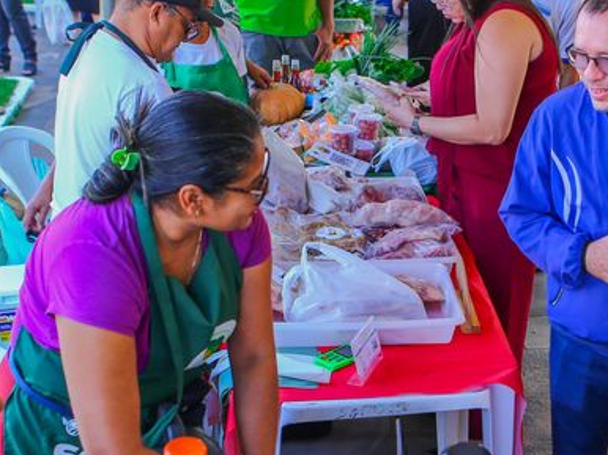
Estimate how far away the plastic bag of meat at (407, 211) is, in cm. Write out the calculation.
Opposite edges: (349, 219), (447, 215)
Physical size ≈ 35.9 cm
Size in the image = √((447 - 349)² + (219 - 215)²) = 98 px
Focal length ≈ 1010 px
Distance = focal length × physical size / size in the image = 1010 × 35.9 / 98 = 370.0 cm
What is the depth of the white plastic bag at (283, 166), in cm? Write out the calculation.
Opposite edges: (273, 128), (276, 208)
Physical size ≈ 29.2 cm
Size in the image = √((276 - 273)² + (208 - 128)²) = 80 px
Distance = focal length × physical size / size in the image = 1010 × 29.2 / 80 = 368.6 cm
